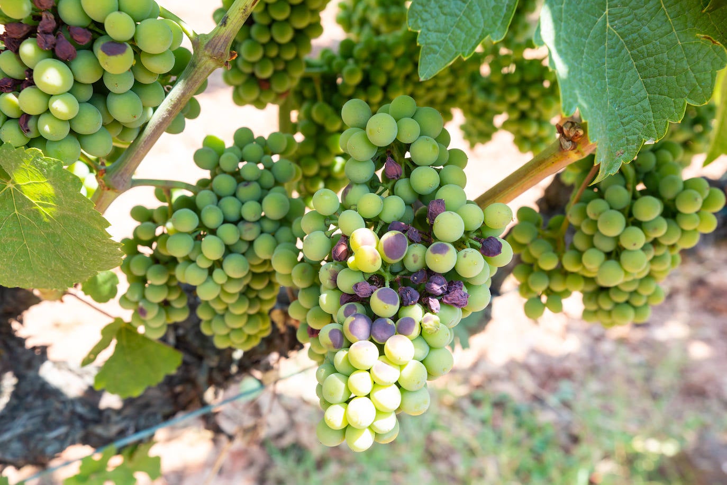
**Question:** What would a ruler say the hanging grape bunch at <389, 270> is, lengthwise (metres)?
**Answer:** I make the hanging grape bunch at <389, 270> about 0.160 m.

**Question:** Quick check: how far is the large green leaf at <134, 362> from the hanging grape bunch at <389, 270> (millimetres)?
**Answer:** Around 252 mm, point to point.

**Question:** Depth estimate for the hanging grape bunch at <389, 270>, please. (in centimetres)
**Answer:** Looks like 35.7 cm.

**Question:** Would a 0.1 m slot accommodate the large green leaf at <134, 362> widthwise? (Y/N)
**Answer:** Y

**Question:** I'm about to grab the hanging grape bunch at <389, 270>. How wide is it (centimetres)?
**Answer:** Probably around 9.7 cm.

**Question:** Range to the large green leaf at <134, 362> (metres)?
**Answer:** 0.534 m, roughly.

